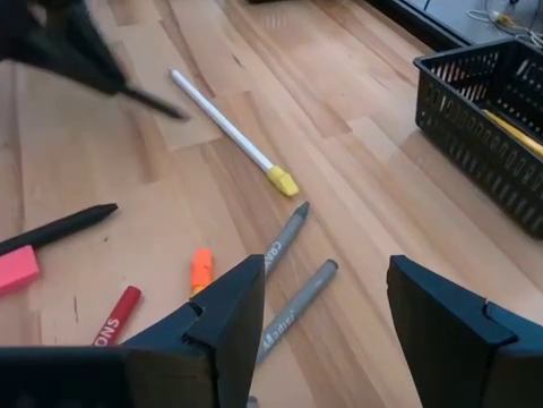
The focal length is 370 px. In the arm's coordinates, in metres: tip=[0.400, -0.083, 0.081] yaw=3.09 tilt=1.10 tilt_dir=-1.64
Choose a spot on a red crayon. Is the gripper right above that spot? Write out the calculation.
Red crayon: at (111, 329)
Spot straight below the gripper: (310, 371)
Gap right in the image ~ -0.096 m
Gap up in the image ~ 0.014 m
Image right, in the arm's axes = (cos(yaw), sin(yaw)) = (cos(3.09), sin(3.09)) = (-0.999, 0.052)
Image up, in the arm's axes = (-sin(yaw), cos(yaw)) = (-0.052, -0.999)
Move = gap right * image right + gap up * image up = -0.096 * (-0.999, 0.052) + 0.014 * (-0.052, -0.999) = (0.095, -0.019) m
New position = tip + move = (0.400, -0.083) + (0.095, -0.019) = (0.495, -0.102) m
Distance to move = sqrt(0.095**2 + (-0.019)**2) = 0.097 m
Lined up (within 0.02 m)? 0.097 >= 0.02, so no
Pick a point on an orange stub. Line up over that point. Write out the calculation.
Orange stub: at (201, 264)
Spot straight below the gripper: (310, 371)
Gap right in the image ~ -0.059 m
Gap up in the image ~ 0.050 m
Image right, in the arm's axes = (cos(yaw), sin(yaw)) = (cos(3.09), sin(3.09)) = (-0.999, 0.052)
Image up, in the arm's axes = (-sin(yaw), cos(yaw)) = (-0.052, -0.999)
Move = gap right * image right + gap up * image up = -0.059 * (-0.999, 0.052) + 0.050 * (-0.052, -0.999) = (0.056, -0.053) m
New position = tip + move = (0.400, -0.083) + (0.056, -0.053) = (0.456, -0.136) m
Distance to move = sqrt(0.056**2 + (-0.053)**2) = 0.077 m
Already lined up (within 0.02 m)? 0.077 >= 0.02, so no
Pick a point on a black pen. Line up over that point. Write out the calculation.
Black pen: at (63, 227)
Spot straight below the gripper: (310, 371)
Gap right in the image ~ -0.140 m
Gap up in the image ~ 0.071 m
Image right, in the arm's axes = (cos(yaw), sin(yaw)) = (cos(3.09), sin(3.09)) = (-0.999, 0.052)
Image up, in the arm's axes = (-sin(yaw), cos(yaw)) = (-0.052, -0.999)
Move = gap right * image right + gap up * image up = -0.140 * (-0.999, 0.052) + 0.071 * (-0.052, -0.999) = (0.136, -0.078) m
New position = tip + move = (0.400, -0.083) + (0.136, -0.078) = (0.536, -0.161) m
Distance to move = sqrt(0.136**2 + (-0.078)**2) = 0.157 m
Already lined up (within 0.02 m)? 0.157 >= 0.02, so no
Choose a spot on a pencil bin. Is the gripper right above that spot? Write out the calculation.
Pencil bin: at (498, 77)
Spot straight below the gripper: (310, 371)
Gap right in the image ~ 0.161 m
Gap up in the image ~ 0.230 m
Image right, in the arm's axes = (cos(yaw), sin(yaw)) = (cos(3.09), sin(3.09)) = (-0.999, 0.052)
Image up, in the arm's axes = (-sin(yaw), cos(yaw)) = (-0.052, -0.999)
Move = gap right * image right + gap up * image up = 0.161 * (-0.999, 0.052) + 0.230 * (-0.052, -0.999) = (-0.173, -0.221) m
New position = tip + move = (0.400, -0.083) + (-0.173, -0.221) = (0.227, -0.304) m
Distance to move = sqrt((-0.173)**2 + (-0.221)**2) = 0.281 m
Lined up (within 0.02 m)? 0.281 >= 0.02, so no
